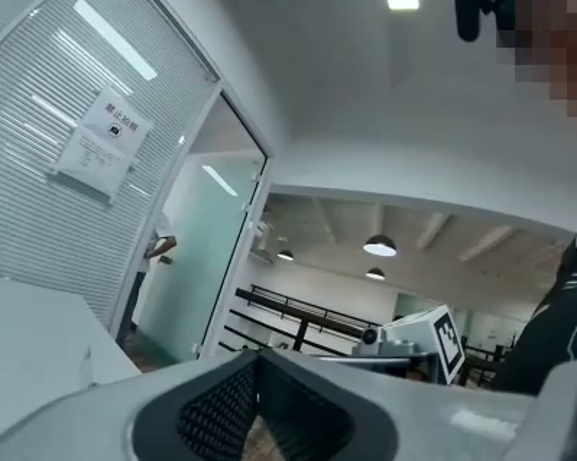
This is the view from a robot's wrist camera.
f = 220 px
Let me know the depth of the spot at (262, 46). 180 centimeters
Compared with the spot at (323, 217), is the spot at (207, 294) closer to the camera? yep
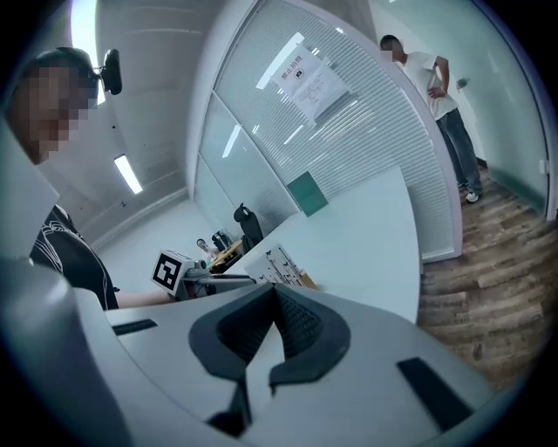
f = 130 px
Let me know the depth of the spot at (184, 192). 352 centimeters
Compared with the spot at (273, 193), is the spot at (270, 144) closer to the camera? yep
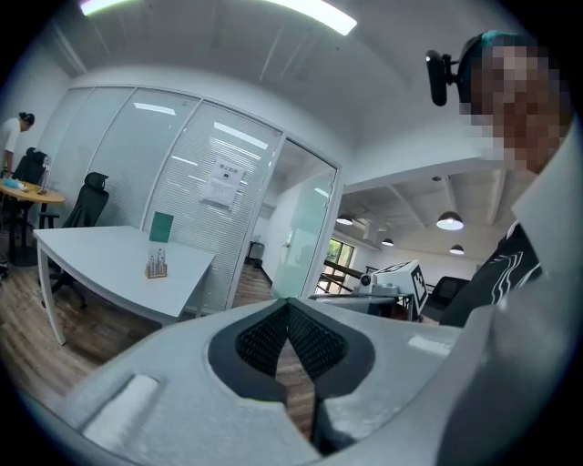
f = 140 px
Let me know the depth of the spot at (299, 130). 163 centimeters
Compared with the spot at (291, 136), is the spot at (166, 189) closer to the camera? yep
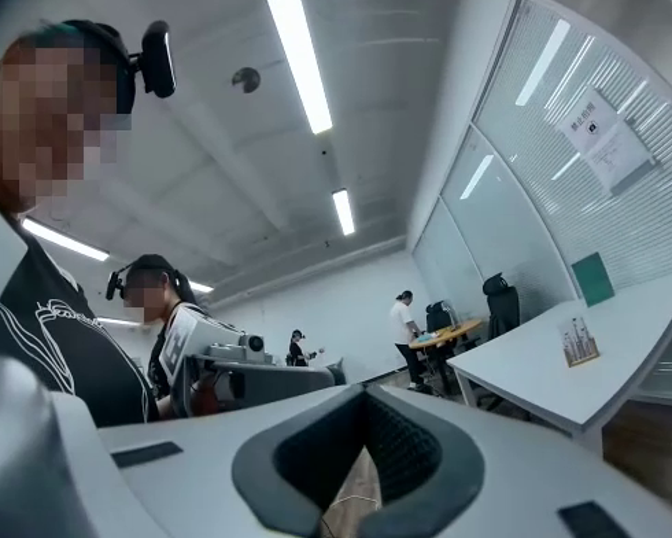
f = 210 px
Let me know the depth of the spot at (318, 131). 178 centimeters
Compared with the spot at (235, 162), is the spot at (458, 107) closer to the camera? yep
